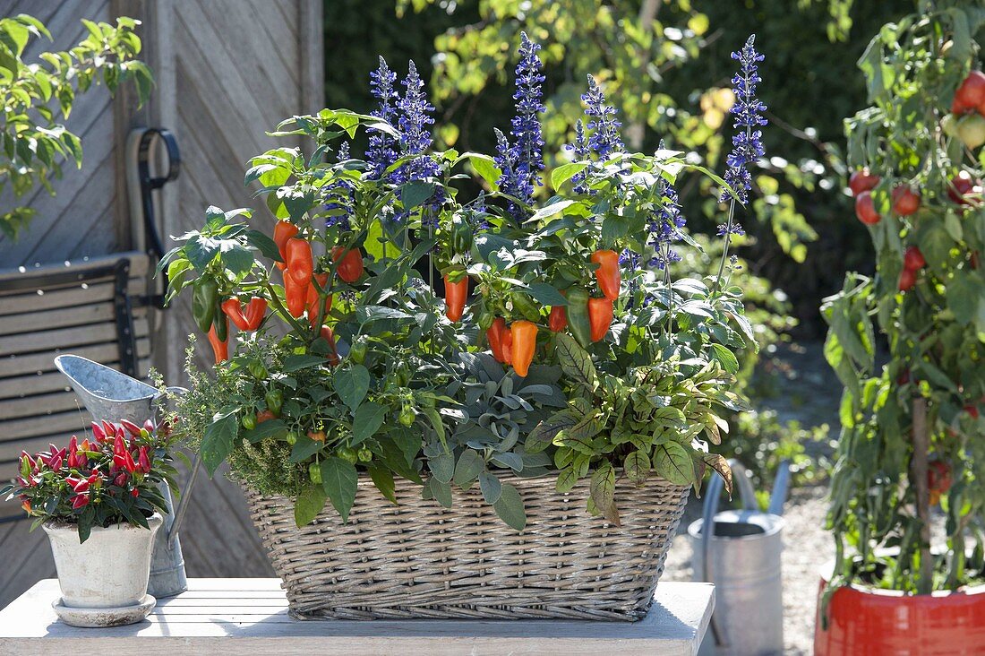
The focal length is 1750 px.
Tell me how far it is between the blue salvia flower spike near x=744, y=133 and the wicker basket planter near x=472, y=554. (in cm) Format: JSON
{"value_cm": 70.3}

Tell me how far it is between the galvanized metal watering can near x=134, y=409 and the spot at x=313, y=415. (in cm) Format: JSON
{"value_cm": 40.4}

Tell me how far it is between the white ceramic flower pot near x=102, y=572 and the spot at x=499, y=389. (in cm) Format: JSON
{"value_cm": 57.9}

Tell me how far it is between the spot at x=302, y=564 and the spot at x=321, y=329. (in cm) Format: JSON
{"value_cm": 31.1}

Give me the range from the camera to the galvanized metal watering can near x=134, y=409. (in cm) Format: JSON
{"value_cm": 252.9}

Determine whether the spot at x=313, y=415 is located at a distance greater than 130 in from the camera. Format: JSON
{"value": false}

